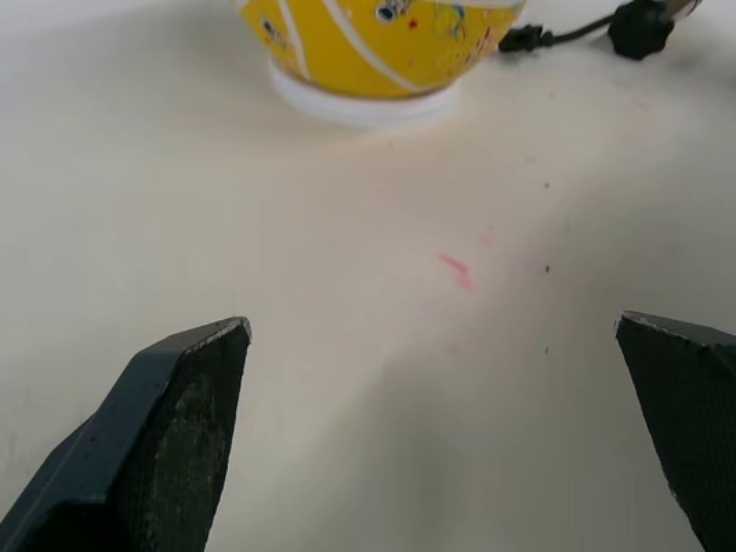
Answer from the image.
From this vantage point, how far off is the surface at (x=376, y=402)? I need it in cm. Its depth is about 16.0 centimeters.
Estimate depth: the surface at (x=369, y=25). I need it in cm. 24.5 centimeters from the camera.
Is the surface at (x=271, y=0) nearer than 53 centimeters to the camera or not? Yes
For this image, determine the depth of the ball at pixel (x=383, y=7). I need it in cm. Estimated at 23.6 centimeters.
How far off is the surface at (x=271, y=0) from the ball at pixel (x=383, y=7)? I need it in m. Somewhere around 0.054 meters.
